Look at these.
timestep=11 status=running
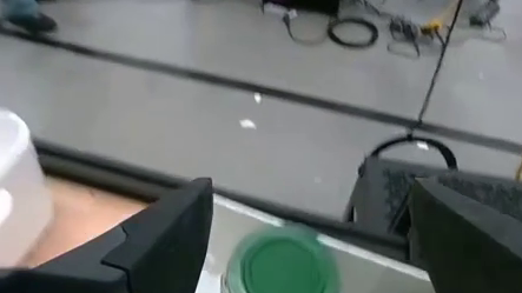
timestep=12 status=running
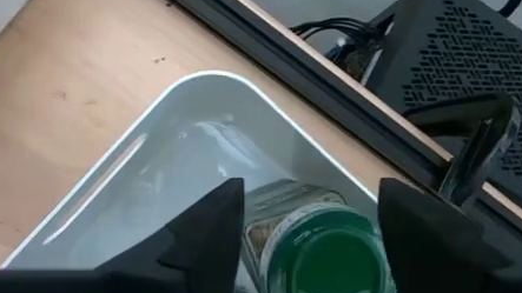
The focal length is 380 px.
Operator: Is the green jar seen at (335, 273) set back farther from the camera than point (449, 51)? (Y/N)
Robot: N.
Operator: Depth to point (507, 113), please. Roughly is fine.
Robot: 22 centimeters.
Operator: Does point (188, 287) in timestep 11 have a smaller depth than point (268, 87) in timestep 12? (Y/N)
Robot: Y.
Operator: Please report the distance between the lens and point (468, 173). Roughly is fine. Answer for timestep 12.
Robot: 22 centimeters.
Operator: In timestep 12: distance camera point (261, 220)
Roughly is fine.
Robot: 14 centimeters.
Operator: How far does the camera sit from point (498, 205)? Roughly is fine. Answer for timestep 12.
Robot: 24 centimeters.
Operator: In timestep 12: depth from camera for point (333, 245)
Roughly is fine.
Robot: 12 centimeters.
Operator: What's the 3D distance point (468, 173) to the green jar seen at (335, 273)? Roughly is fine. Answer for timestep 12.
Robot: 14 centimeters.
